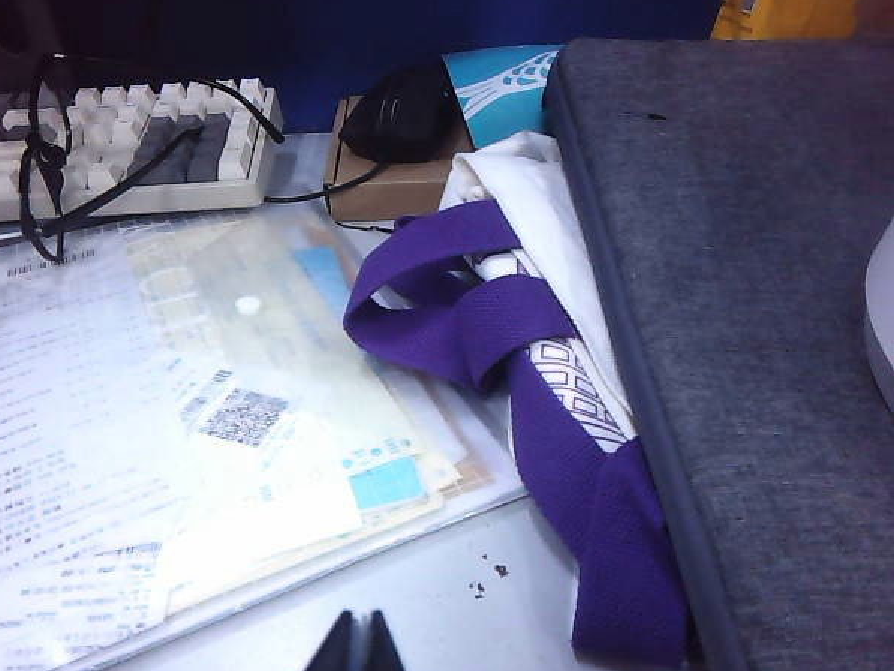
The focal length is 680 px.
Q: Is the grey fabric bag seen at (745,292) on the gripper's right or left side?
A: Right for the grey fabric bag seen at (745,292).
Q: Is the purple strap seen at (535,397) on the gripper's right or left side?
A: Right for the purple strap seen at (535,397).
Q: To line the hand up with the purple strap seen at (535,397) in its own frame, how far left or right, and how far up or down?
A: The in-plane displacement from the gripper axis to the purple strap seen at (535,397) amounts to 47 mm to the right and 63 mm down.
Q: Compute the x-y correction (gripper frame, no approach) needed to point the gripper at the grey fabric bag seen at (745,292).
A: Move 122 mm to the right and 30 mm down.
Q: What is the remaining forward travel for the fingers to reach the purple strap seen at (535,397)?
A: 142 mm in the pointing direction.
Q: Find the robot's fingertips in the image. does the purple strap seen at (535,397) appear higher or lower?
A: The purple strap seen at (535,397) is higher in the image.
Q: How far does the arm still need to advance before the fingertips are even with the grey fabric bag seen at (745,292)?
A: Roughly 163 mm.
